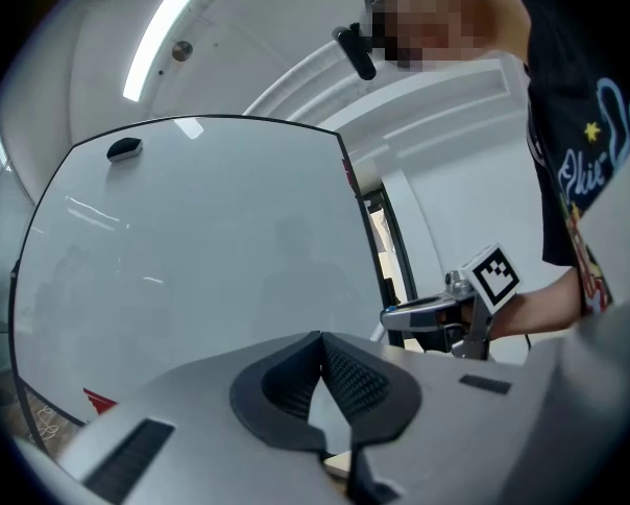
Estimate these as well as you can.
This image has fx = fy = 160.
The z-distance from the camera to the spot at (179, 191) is 281 mm.
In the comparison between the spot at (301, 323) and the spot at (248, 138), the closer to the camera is the spot at (301, 323).
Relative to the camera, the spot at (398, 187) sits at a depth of 630 mm.
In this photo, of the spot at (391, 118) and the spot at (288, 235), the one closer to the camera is the spot at (288, 235).
